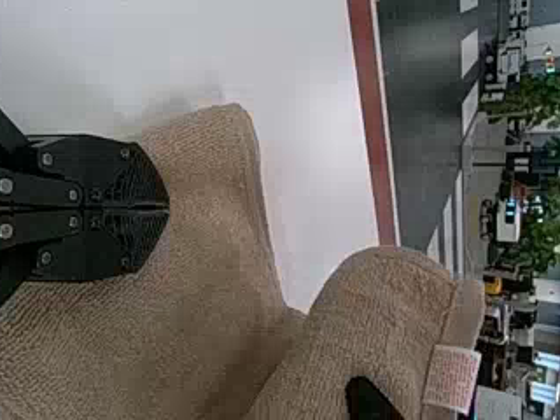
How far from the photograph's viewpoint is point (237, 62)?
27.6 centimetres

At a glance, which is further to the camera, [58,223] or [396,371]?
[396,371]

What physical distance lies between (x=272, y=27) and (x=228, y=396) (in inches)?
10.86

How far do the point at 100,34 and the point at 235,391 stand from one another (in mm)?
226

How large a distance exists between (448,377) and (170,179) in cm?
18.9

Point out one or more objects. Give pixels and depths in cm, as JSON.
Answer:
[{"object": "cloth", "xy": [207, 254], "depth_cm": 24.3}]

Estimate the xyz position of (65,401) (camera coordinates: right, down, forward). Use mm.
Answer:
(-101, 90, 179)

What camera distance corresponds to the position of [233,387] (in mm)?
250

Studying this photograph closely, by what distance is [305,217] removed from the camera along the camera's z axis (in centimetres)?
36.5

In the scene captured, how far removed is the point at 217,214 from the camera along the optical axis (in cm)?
24.8

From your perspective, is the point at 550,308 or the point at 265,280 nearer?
the point at 265,280

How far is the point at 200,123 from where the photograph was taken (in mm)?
230

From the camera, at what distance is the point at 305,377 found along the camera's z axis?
199mm

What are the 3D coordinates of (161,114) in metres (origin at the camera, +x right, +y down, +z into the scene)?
(-0.071, -0.058, 0.230)

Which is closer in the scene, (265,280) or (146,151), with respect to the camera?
(146,151)

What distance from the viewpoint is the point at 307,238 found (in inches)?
14.51

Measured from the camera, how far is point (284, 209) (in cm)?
33.5

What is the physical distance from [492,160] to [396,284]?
734.2 centimetres
